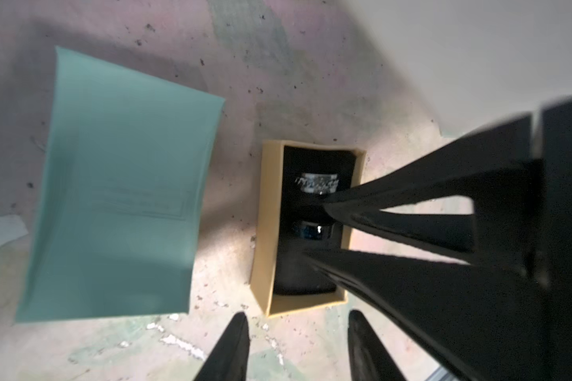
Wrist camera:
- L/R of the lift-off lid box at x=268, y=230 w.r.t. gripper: left
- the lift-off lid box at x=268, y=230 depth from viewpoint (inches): 5
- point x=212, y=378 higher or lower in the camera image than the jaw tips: lower
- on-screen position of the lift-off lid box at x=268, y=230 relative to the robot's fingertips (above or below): above
